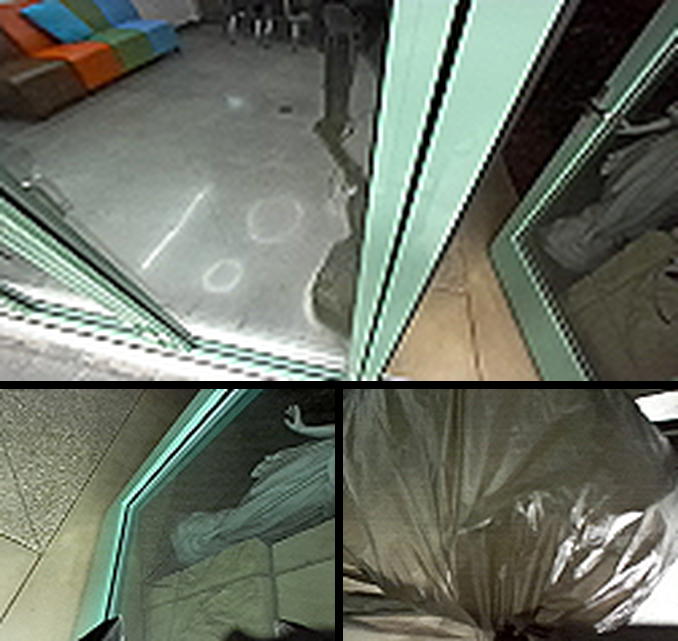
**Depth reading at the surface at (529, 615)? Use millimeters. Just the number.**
141

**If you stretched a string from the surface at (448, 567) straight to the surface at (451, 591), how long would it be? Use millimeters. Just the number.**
14

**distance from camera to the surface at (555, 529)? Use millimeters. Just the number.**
133

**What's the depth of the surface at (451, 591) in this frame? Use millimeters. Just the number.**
133

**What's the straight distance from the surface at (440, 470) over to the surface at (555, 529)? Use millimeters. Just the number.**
70

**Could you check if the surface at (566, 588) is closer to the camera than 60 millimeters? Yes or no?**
No.

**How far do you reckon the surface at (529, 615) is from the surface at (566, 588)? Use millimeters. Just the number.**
26

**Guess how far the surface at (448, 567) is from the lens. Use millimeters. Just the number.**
130

